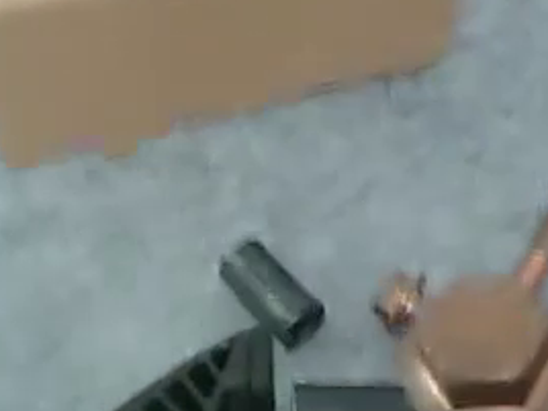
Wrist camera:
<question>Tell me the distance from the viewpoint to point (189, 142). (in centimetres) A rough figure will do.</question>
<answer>Point (189, 142) appears at a camera distance of 35 cm.</answer>
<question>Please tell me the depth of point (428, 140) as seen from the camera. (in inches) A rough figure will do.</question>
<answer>The depth of point (428, 140) is 14 in.</answer>
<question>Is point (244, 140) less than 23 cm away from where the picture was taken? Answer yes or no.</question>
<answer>no</answer>
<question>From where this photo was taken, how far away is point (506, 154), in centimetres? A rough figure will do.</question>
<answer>Relative to the camera, point (506, 154) sits at a depth of 35 cm.</answer>
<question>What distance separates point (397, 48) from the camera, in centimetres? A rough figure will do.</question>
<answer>Looking through the camera, point (397, 48) is about 37 cm away.</answer>
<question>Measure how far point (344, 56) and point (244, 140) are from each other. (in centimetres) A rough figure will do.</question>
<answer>Taking depth into account, point (344, 56) and point (244, 140) are 5 cm apart.</answer>
